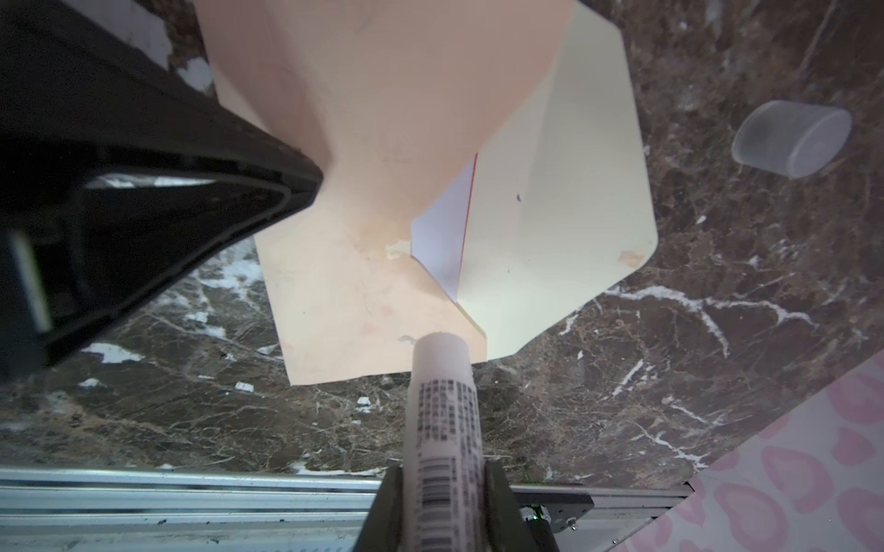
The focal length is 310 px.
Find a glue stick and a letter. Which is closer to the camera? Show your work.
Glue stick: pixel (442, 406), depth ≈ 9.6 cm
Letter: pixel (442, 229), depth ≈ 13.6 cm
Depths: 9.6 < 13.6
Answer: glue stick
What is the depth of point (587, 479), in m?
0.334
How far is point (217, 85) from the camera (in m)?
0.095
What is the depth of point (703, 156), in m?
0.145
